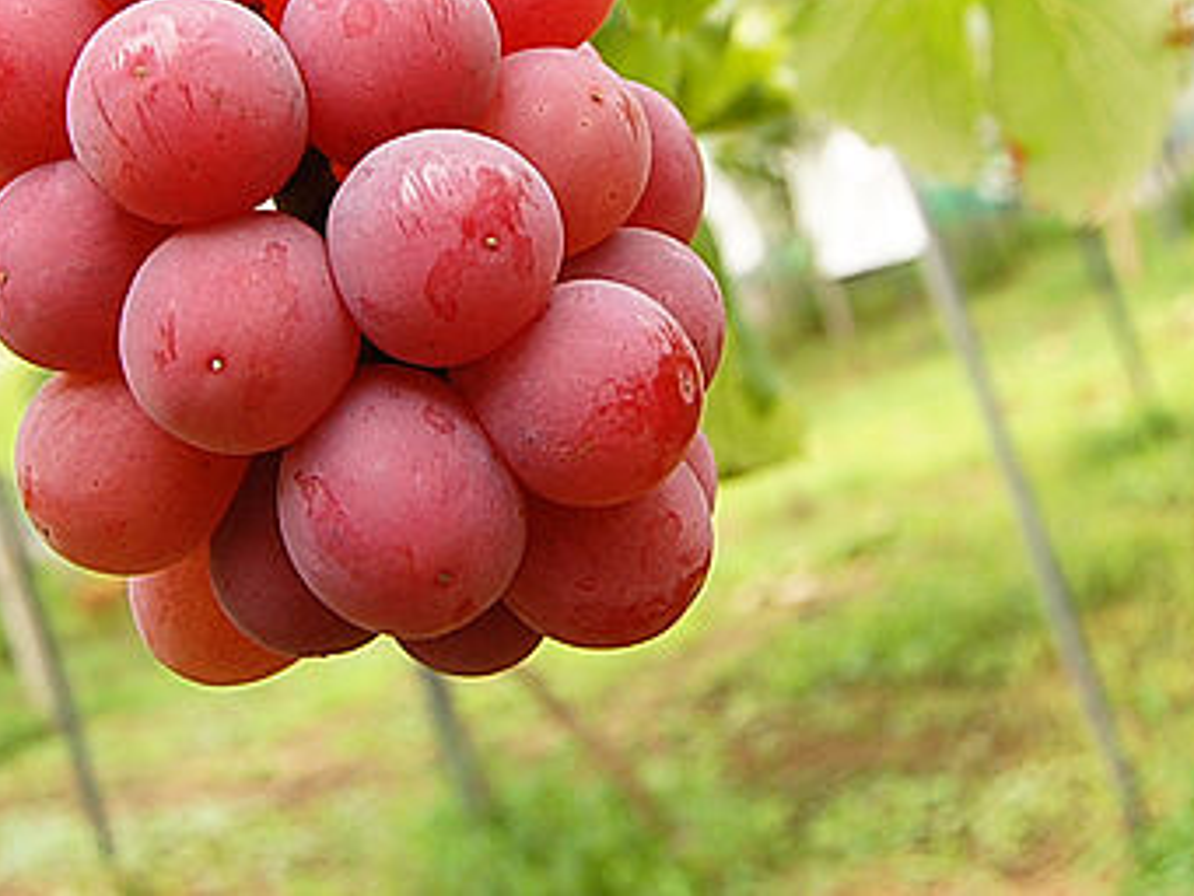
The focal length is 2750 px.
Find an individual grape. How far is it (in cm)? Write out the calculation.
Pixel: (400, 509)
Opposite edges: (355, 379), (446, 631)
Size in the image = √((446 − 355)² + (631 − 379)²) = 268 px
Physical size ≈ 3.5 cm
Distance = focal length × physical size / size in the image = 2750 × 3.5 / 268 = 35.9 cm
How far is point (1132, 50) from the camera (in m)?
0.720
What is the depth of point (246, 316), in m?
0.352
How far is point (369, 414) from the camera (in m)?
0.358
